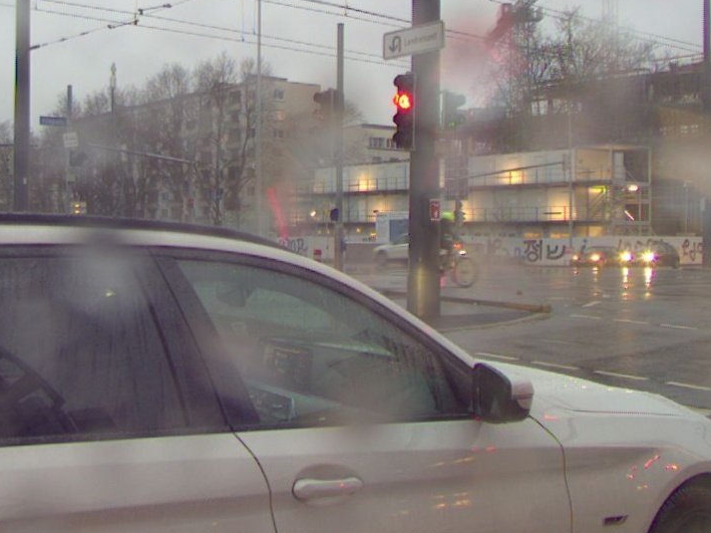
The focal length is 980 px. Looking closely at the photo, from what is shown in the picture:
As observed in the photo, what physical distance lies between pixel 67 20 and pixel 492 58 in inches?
445

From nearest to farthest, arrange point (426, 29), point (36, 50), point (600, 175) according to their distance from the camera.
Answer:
point (426, 29)
point (36, 50)
point (600, 175)

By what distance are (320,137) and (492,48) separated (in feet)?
9.09

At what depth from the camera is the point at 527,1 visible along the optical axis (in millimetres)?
14998

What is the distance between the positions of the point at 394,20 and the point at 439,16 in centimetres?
75

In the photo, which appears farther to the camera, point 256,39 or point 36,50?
point 36,50

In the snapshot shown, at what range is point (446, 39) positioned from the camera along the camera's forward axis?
14958 mm

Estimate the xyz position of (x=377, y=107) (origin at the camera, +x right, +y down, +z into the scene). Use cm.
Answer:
(31, -236, 1554)

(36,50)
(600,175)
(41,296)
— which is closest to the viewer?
(41,296)

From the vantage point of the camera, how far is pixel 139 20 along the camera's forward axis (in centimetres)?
2242

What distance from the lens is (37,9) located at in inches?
846

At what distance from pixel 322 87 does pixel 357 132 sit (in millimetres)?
862

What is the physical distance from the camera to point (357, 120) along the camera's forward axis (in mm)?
15529

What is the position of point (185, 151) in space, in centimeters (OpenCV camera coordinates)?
(-907, -592, 5256)

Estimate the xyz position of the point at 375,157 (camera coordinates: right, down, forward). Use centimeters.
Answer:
(28, -161, 1562)

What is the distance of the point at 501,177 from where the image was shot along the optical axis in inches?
3329

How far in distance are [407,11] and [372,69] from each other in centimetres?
97

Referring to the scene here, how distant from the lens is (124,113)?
2263 centimetres

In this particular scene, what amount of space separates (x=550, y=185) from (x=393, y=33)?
67.7m

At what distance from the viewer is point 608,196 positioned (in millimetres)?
81416

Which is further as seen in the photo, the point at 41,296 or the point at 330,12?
the point at 330,12

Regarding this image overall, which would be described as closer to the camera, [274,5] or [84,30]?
[274,5]

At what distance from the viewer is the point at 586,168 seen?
8186cm
